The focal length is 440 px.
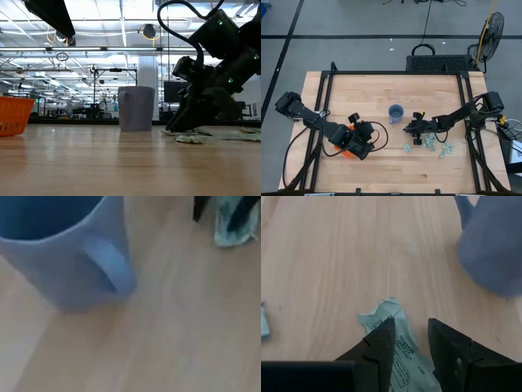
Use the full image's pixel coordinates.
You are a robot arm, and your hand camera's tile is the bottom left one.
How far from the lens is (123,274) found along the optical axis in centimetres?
24.4

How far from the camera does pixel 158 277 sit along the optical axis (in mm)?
326

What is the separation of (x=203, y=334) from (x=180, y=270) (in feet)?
0.169

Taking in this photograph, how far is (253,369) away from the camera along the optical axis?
28.5 centimetres

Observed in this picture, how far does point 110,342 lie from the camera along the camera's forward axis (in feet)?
1.009

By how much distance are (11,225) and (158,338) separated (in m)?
0.124

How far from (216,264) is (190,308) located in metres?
0.037

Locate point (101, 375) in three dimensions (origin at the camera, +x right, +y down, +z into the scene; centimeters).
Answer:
(-2.0, 5.5, 29.7)

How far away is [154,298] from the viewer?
1.047ft

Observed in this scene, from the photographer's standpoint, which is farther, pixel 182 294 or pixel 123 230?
pixel 182 294

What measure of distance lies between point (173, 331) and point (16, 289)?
0.413 feet

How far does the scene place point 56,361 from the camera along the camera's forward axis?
30.6 centimetres

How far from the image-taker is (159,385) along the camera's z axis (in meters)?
0.288

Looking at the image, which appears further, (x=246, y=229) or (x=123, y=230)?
(x=246, y=229)

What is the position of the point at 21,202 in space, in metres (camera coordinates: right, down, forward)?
(-0.074, -0.061, 0.296)

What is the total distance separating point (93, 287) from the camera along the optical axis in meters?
0.292

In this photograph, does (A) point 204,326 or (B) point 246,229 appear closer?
(A) point 204,326
